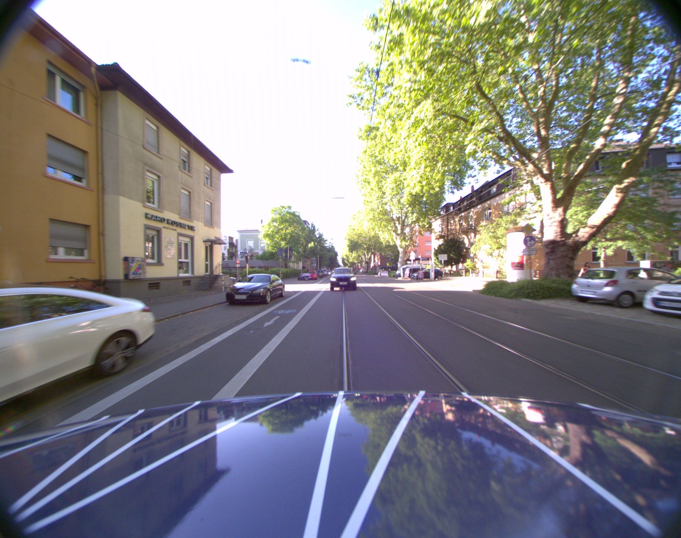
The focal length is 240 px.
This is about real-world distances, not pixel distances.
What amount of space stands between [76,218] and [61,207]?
1.87ft

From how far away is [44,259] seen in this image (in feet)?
28.3

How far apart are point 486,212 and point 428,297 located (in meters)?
32.0

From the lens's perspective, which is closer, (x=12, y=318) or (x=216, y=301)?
(x=12, y=318)

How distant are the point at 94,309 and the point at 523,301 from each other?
14500 mm

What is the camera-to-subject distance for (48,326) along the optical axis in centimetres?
346

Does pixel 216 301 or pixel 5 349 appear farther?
pixel 216 301

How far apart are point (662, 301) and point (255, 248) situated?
5185cm

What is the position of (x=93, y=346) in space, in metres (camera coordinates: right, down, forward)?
(-3.53, 1.06, 3.39)

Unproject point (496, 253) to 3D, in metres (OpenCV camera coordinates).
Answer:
(19.11, -2.28, 29.51)

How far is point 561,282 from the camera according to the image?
11.3 metres

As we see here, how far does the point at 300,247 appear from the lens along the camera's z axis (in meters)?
44.7

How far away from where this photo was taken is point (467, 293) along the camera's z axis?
15.3 metres

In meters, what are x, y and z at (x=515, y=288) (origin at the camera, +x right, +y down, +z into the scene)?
(8.98, 0.85, 12.39)

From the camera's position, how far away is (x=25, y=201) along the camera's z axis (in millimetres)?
8141

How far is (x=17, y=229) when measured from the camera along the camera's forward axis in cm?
795

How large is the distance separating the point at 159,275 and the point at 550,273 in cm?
2053

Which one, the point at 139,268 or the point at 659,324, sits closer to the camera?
the point at 659,324

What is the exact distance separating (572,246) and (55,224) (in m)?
22.2

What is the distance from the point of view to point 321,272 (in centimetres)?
4671

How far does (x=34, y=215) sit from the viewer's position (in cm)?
838

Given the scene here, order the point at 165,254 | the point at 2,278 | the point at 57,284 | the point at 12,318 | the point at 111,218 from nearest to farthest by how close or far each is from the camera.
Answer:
1. the point at 12,318
2. the point at 2,278
3. the point at 57,284
4. the point at 111,218
5. the point at 165,254

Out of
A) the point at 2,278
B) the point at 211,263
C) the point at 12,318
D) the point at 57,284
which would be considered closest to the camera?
the point at 12,318
